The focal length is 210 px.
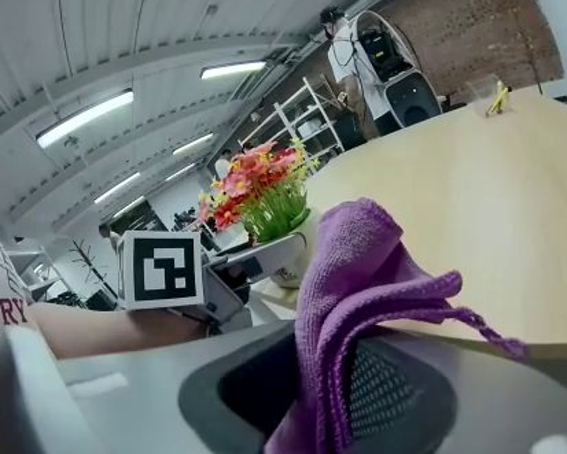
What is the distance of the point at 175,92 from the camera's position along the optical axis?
3288 mm

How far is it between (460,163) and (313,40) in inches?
172.31

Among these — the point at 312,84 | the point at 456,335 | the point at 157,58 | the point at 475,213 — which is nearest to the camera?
the point at 456,335

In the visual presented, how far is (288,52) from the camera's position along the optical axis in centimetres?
351.3

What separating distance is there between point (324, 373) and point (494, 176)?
346mm

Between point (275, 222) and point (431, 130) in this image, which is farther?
point (431, 130)

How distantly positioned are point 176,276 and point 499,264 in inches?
11.45

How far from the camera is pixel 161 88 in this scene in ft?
9.527

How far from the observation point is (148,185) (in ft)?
17.327

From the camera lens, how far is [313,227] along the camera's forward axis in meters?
0.277

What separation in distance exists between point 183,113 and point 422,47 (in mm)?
4783

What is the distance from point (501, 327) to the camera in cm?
9.0

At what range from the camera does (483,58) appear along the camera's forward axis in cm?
165.2

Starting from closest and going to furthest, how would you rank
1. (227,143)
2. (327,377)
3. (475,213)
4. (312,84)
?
(327,377), (475,213), (312,84), (227,143)

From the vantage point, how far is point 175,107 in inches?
150.98

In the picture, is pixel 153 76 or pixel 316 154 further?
pixel 316 154

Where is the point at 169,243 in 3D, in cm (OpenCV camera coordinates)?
(-10.4, 1.5, 18.3)

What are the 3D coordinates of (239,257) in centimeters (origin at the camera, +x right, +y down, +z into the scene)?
(-4.6, 3.1, 21.7)

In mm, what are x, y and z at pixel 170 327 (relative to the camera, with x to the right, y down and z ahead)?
(-109, 94, 181)

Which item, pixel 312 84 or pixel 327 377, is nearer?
pixel 327 377

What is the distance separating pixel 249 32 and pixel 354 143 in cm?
263.8

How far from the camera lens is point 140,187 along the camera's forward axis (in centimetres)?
519.8

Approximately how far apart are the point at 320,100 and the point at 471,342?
451.7 cm
